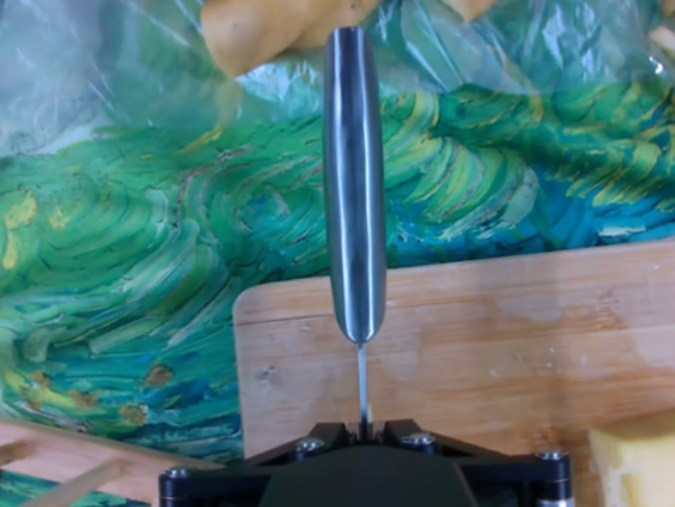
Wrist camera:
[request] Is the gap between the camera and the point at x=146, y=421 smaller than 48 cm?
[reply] Yes.
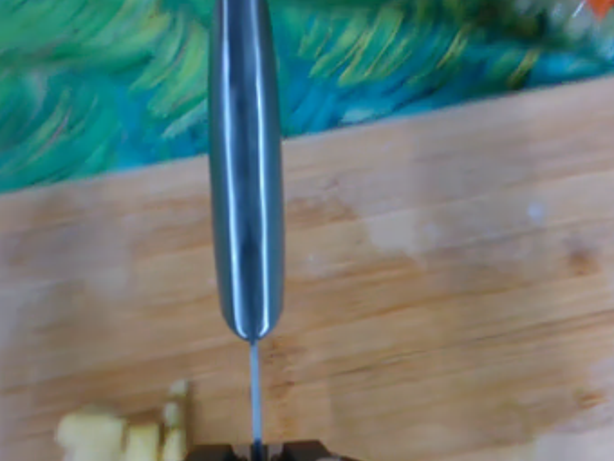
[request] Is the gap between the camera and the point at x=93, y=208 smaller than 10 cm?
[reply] No.
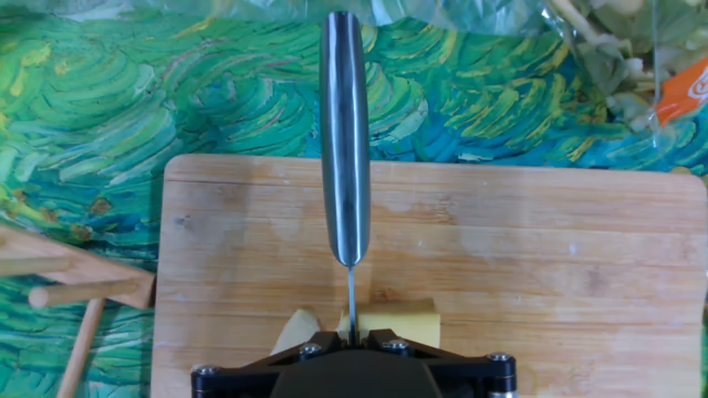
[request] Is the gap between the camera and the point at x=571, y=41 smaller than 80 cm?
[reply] Yes.
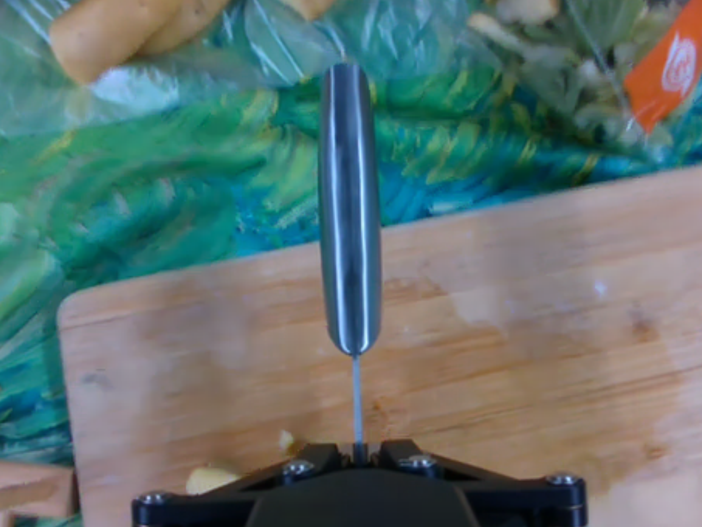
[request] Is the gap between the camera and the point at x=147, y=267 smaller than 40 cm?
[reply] Yes.
